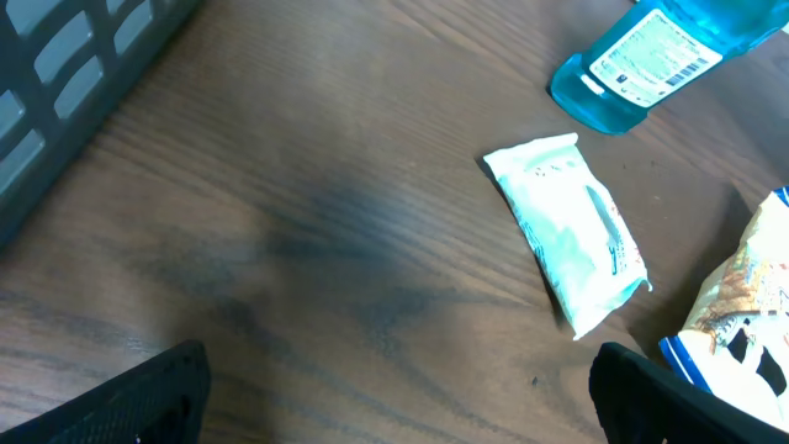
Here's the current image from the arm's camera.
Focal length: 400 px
What's the straight-line gap from fingertip to the printed barcode near column 692, row 68?
Answer:
29.1 cm from the fingertips.
What move in the plane at right angles to the fingers makes the tool tip face the teal mouthwash bottle near column 674, row 37 head-on?
Answer:
Approximately 17.7 cm right and 6.7 cm up.
Please report the distance between the fingertips and the white wipes pack near column 562, row 205.
Answer:
Close to 18.3 cm.
